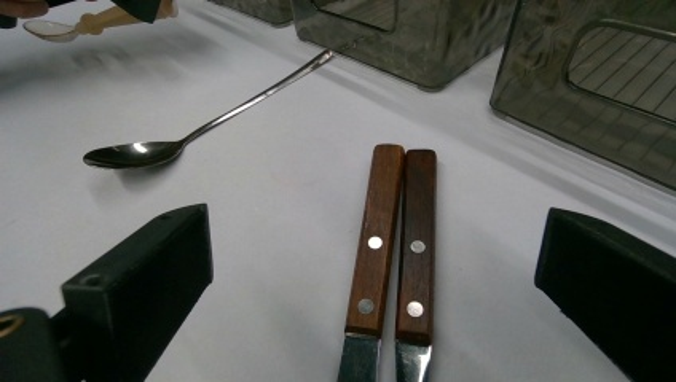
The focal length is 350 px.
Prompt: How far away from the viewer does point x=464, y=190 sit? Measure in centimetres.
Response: 16.9 centimetres

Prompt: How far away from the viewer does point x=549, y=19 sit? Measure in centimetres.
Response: 15.6 centimetres

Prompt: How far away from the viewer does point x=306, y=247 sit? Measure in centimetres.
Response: 15.7 centimetres

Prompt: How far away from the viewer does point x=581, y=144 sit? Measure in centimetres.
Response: 17.6 centimetres

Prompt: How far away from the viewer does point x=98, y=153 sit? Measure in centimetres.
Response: 19.5 centimetres

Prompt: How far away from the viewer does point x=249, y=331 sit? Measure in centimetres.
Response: 13.4 centimetres

